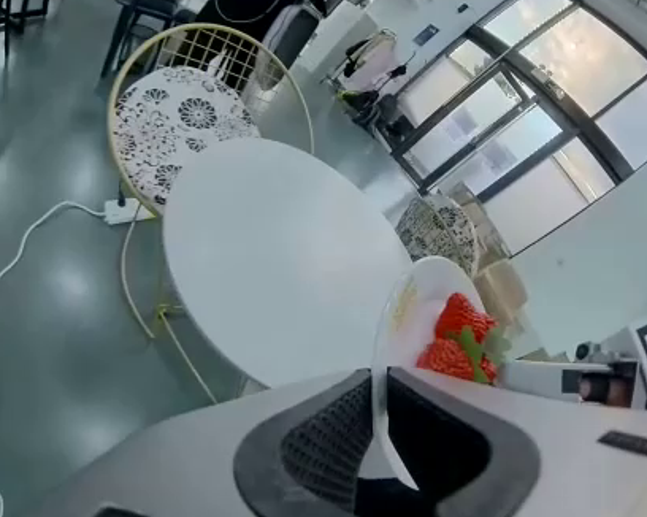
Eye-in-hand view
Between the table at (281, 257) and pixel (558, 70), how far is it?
Approximately 4598 millimeters
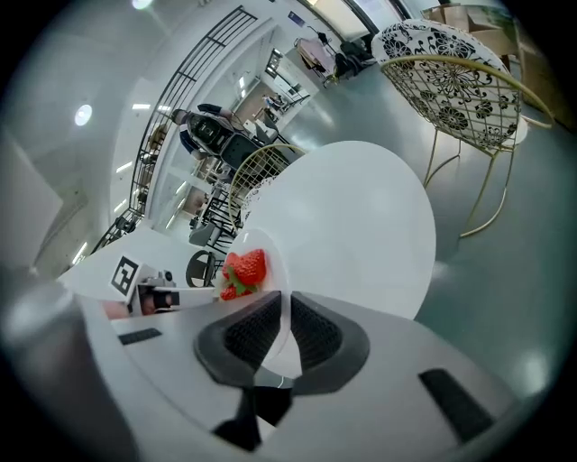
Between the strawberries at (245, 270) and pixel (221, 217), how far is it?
Approximately 2653 millimeters
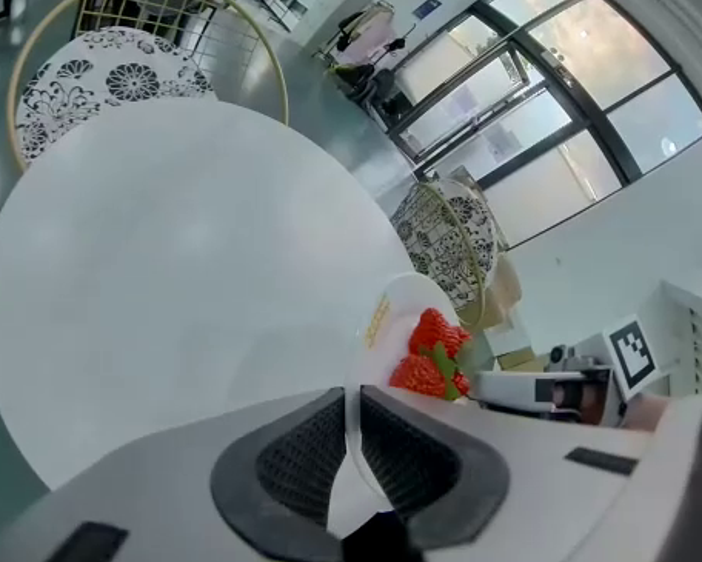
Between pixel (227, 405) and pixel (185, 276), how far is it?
Approximately 98 millimeters
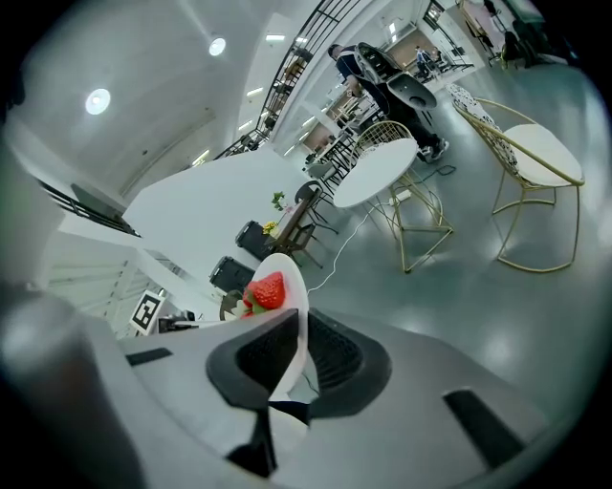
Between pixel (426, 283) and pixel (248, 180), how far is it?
Approximately 3815 millimeters
